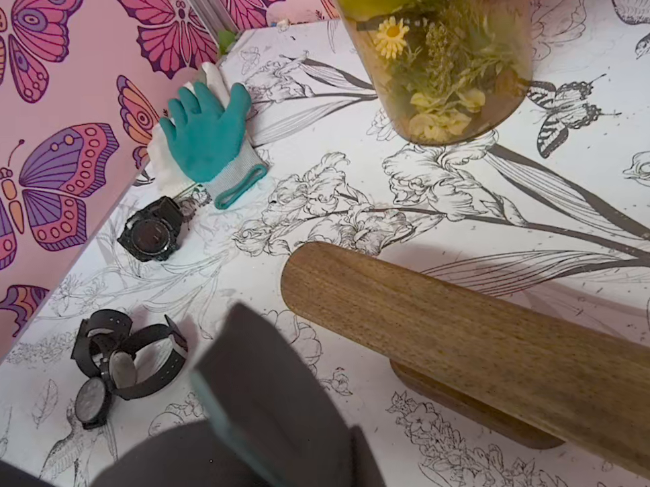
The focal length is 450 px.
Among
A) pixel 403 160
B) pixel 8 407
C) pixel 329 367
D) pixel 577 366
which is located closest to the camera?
pixel 577 366

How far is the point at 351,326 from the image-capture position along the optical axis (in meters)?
0.26

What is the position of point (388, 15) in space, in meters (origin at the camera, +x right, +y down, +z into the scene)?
(0.049, -0.155, 0.352)

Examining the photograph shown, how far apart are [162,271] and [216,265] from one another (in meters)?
0.08

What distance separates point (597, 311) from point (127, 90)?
0.70 m

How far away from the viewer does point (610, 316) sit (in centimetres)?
27.4

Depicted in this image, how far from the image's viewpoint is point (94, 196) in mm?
712

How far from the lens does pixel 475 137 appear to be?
416mm

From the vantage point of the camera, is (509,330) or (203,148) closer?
(509,330)

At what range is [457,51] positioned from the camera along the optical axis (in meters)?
0.37

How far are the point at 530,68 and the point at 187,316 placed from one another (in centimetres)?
39.2

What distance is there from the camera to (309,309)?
0.939 ft

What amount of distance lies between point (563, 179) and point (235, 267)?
311mm

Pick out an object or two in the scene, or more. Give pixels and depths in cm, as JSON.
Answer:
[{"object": "stand", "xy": [519, 361], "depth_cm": 20.6}]

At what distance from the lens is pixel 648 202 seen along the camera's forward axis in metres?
0.30

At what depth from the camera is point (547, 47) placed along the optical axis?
43.7 cm

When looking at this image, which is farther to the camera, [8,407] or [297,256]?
[8,407]

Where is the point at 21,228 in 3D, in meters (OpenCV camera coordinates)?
(-0.395, -0.014, 0.647)
